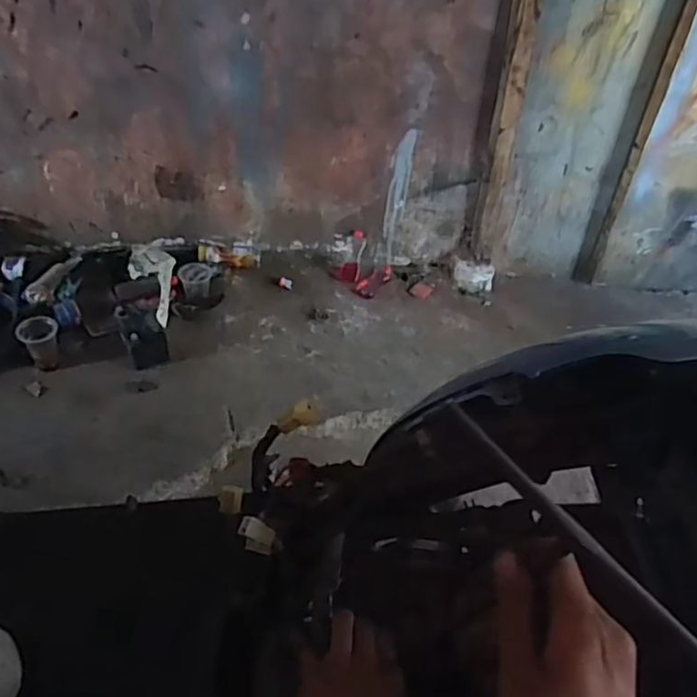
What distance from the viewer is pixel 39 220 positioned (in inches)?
60.21

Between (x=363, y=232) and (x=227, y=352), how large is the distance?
51.8 cm

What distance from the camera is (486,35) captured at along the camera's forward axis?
4.592 ft

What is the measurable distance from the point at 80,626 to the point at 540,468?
53.1 centimetres

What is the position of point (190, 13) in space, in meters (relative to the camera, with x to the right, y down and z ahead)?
(-0.308, -0.657, 1.291)

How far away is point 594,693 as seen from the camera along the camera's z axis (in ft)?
1.026

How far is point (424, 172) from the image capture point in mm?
1603

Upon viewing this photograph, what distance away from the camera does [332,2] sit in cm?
131.7

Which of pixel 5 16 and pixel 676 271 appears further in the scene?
pixel 676 271

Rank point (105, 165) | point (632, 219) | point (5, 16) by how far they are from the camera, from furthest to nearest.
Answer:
point (632, 219)
point (105, 165)
point (5, 16)

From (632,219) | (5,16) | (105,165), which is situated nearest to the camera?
(5,16)

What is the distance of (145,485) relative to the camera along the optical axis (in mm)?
1122

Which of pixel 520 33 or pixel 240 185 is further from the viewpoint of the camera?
pixel 240 185

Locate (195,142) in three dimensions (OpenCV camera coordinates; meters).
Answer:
(-0.343, -0.461, 1.471)

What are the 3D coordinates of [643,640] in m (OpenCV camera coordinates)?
(0.213, 0.211, 0.459)

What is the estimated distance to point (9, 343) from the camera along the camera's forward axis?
1.307m

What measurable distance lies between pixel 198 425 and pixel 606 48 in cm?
121.6

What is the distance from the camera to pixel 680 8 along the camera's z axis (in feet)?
4.695

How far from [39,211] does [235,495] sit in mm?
1164

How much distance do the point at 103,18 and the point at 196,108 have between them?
236mm

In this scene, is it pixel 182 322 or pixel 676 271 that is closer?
pixel 182 322

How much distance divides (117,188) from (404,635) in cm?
125.8

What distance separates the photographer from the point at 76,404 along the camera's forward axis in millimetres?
1256
